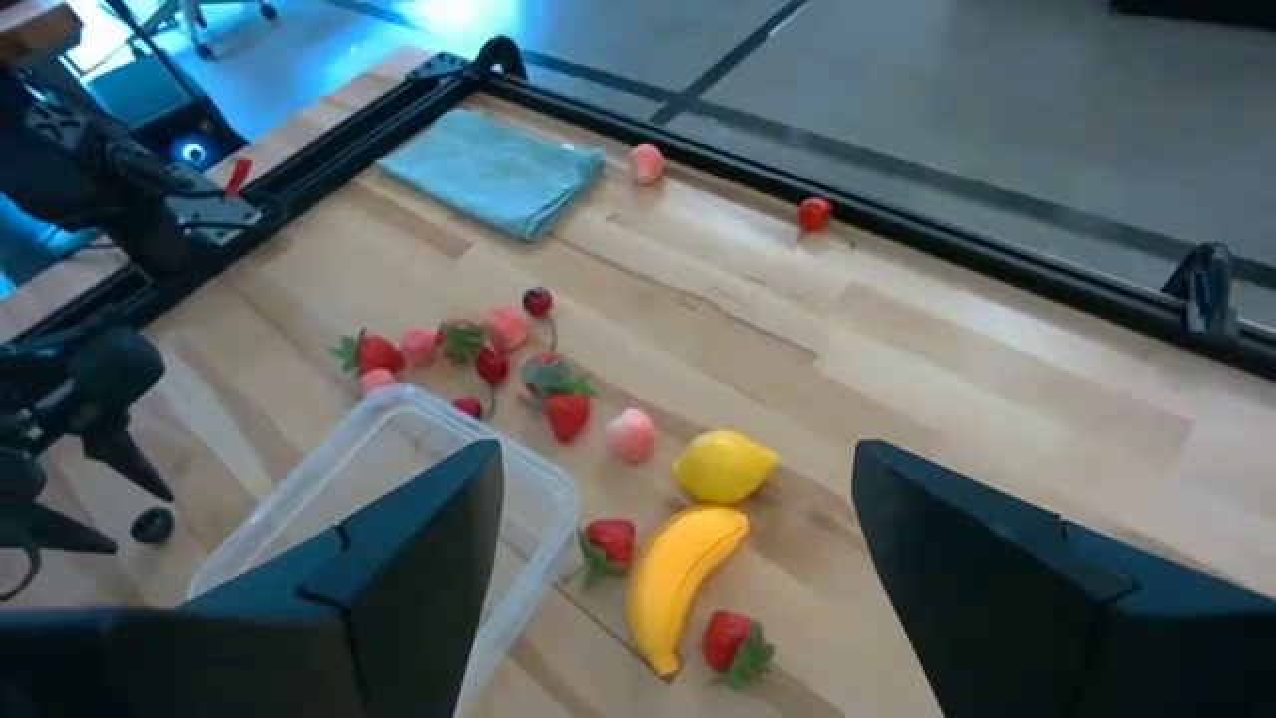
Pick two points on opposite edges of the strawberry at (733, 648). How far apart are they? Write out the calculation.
Actual size ≈ 3.2 cm
Endpoints: (709, 663), (762, 631)
Size in pixels = √((762 - 709)² + (663 - 631)²) = 62 px
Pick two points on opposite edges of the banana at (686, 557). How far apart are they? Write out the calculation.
Actual size ≈ 8.8 cm
Endpoints: (640, 649), (713, 505)
Size in pixels = √((713 - 640)² + (649 - 505)²) = 161 px
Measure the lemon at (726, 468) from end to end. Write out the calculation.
Actual size ≈ 4.7 cm
Endpoints: (690, 441), (753, 489)
Size in pixels = √((753 - 690)² + (489 - 441)²) = 79 px
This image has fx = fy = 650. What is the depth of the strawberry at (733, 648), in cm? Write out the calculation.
Distance from the camera = focal length × actual size / size in pixels = 650 × 3.2 / 62 = 33.5 cm
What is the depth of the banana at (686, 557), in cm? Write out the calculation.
Distance from the camera = focal length × actual size / size in pixels = 650 × 8.8 / 161 = 35.5 cm
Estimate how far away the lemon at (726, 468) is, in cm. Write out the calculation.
Distance from the camera = focal length × actual size / size in pixels = 650 × 4.7 / 79 = 38.7 cm
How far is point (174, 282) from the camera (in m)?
0.605
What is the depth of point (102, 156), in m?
0.515
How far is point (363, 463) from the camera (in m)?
0.425
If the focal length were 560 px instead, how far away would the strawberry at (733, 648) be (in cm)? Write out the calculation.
Distance from the camera = focal length × actual size / size in pixels = 560 × 3.2 / 62 = 28.9 cm
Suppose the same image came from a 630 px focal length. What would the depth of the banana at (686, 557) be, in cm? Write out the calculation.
Distance from the camera = focal length × actual size / size in pixels = 630 × 8.8 / 161 = 34.4 cm
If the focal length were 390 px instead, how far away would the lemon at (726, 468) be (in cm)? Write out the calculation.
Distance from the camera = focal length × actual size / size in pixels = 390 × 4.7 / 79 = 23.2 cm
